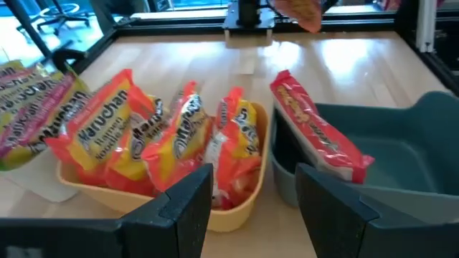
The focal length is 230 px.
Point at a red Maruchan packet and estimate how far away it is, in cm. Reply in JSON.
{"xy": [337, 158], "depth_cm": 18.0}
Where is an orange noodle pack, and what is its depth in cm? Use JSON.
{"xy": [126, 175], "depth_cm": 20.2}
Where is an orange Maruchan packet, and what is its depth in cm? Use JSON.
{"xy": [171, 155], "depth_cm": 19.1}
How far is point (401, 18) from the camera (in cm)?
52.6
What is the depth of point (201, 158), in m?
0.228
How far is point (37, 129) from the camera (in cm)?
24.0
